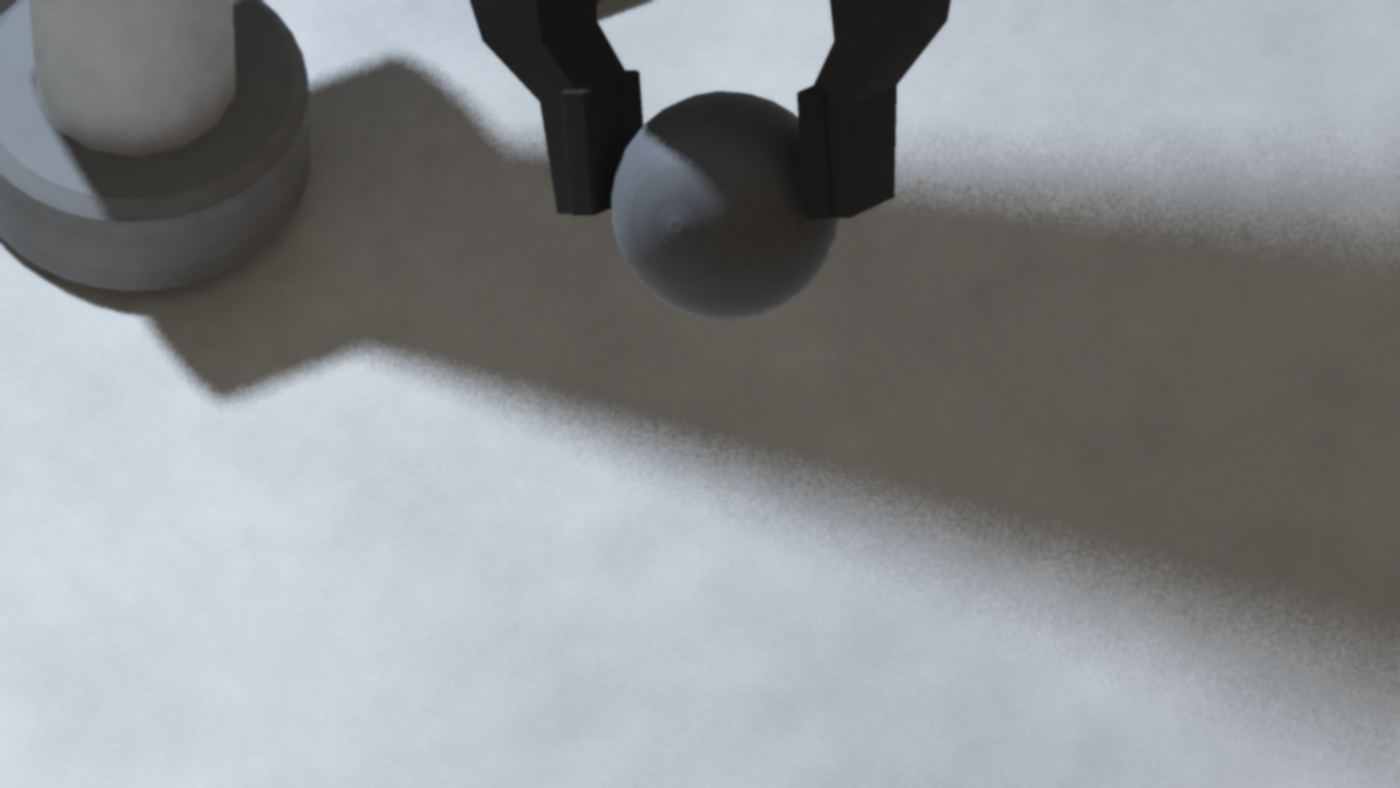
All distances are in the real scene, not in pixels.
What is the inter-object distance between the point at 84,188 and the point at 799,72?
0.638ft

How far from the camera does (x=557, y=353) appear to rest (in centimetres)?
151.2

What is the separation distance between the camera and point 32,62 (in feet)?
4.982

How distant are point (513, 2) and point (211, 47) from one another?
1.168 ft

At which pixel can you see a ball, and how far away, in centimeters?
[718,207], 112.2 centimeters

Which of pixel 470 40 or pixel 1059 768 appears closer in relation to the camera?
pixel 1059 768

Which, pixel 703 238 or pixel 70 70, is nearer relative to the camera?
pixel 703 238

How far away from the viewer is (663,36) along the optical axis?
1576mm

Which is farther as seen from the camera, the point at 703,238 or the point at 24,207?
the point at 24,207

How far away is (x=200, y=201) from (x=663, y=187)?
1.275 ft

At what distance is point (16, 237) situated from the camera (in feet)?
4.975

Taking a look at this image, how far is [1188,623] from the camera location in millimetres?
1468

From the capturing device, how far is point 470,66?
5.145 feet

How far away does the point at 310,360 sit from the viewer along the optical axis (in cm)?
150.8

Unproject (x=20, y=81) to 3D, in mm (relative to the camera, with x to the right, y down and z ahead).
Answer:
(-168, -77, 1515)

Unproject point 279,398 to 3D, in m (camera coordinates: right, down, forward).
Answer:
(-0.103, 0.001, 1.501)

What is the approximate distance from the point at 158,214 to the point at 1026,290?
0.713ft

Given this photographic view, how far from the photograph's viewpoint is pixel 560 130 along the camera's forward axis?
1143 millimetres
